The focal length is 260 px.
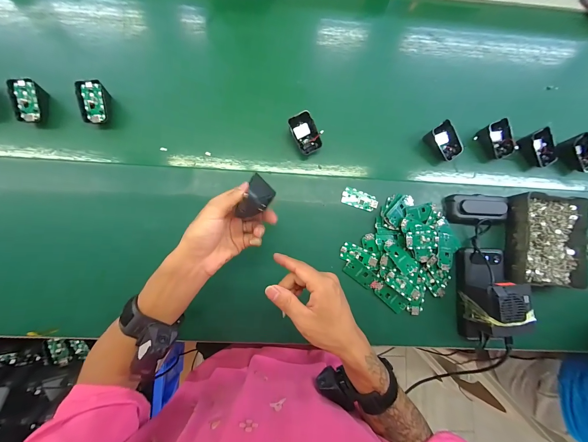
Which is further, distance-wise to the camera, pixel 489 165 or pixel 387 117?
pixel 387 117

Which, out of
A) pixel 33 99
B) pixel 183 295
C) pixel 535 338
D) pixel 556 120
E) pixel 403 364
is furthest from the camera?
pixel 403 364

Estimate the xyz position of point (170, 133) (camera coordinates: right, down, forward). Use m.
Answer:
(-0.293, -0.206, 0.603)

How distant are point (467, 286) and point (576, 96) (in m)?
0.44

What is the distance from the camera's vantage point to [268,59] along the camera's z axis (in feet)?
2.06

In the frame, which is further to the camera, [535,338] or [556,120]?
[535,338]

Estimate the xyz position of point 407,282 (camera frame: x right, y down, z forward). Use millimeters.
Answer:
(195, 105, 440)

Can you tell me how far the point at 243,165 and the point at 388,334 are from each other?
0.40 metres

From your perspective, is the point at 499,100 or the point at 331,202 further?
the point at 499,100

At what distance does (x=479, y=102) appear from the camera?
51.8cm

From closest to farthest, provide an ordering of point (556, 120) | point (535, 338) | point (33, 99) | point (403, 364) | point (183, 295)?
point (183, 295), point (33, 99), point (556, 120), point (535, 338), point (403, 364)

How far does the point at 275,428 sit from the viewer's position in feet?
0.90

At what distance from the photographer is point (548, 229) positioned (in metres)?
0.47

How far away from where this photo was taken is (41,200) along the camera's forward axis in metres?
0.53

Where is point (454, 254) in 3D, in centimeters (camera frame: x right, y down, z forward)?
(29.2, 6.1, 46.4)

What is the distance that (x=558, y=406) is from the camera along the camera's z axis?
21.76 inches

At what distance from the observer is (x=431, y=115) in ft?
1.75

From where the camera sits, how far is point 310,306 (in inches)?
12.00

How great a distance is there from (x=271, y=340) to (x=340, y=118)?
1.764 ft

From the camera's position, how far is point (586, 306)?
50.6 centimetres

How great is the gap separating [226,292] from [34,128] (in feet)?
1.53

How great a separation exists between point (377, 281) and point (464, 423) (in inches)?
47.83

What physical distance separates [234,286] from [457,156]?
49.8 cm
